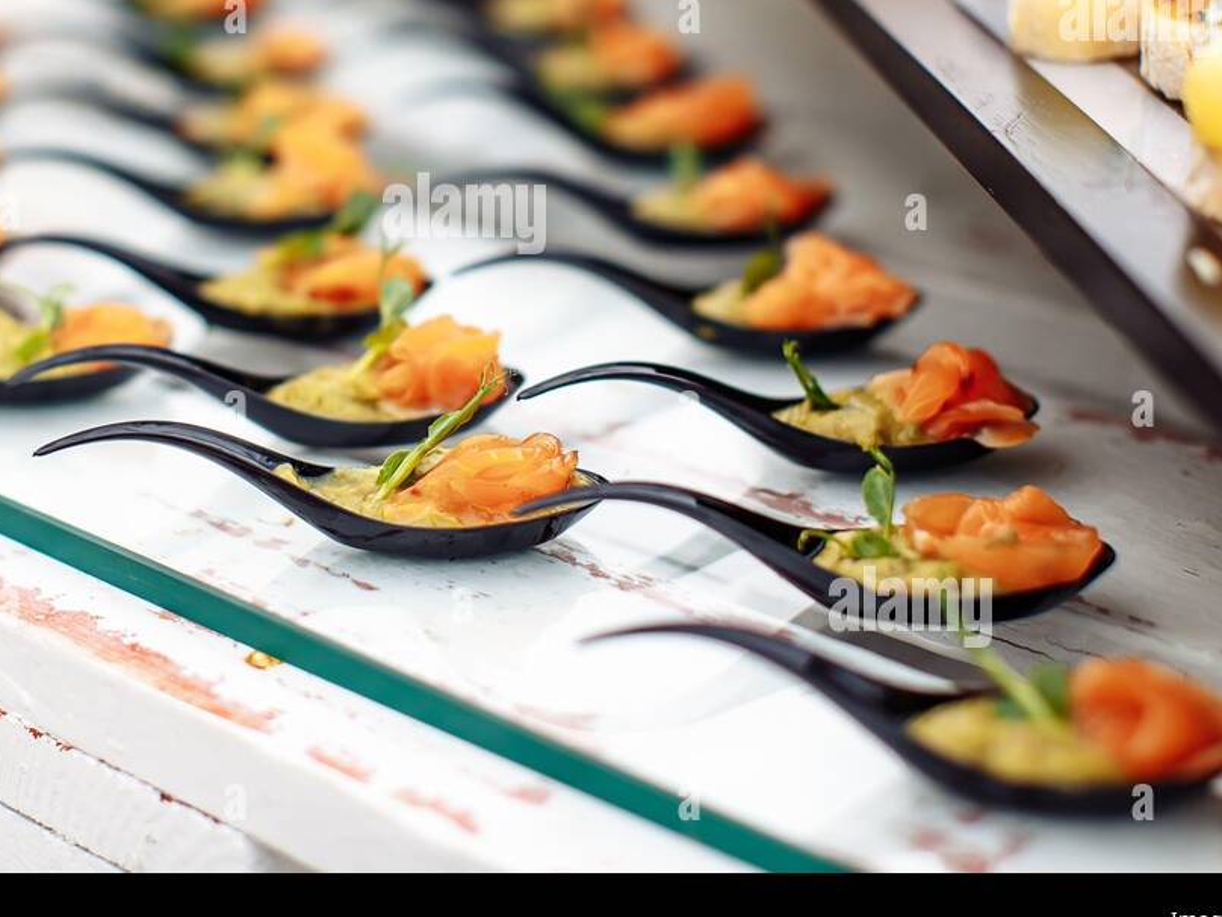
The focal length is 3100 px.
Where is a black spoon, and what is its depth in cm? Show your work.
Location: (902, 711)
Edge pixels: (601, 634), (1197, 793)
Apparent size = √((1197 - 601)² + (793 - 634)²) = 617 px
True size ≈ 10.7 cm
Distance from the camera = focal length · true size / apparent size = 3100 · 10.7 / 617 = 53.8 cm
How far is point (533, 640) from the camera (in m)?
0.579
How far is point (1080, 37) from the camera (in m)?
0.665
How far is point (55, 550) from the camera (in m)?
0.620
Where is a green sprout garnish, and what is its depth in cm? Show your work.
Location: (433, 438)
Edge pixels: (374, 495), (502, 371)
Apparent size = √((502 - 374)² + (495 - 371)²) = 178 px
True size ≈ 3.5 cm
Distance from the camera = focal length · true size / apparent size = 3100 · 3.5 / 178 = 61.0 cm
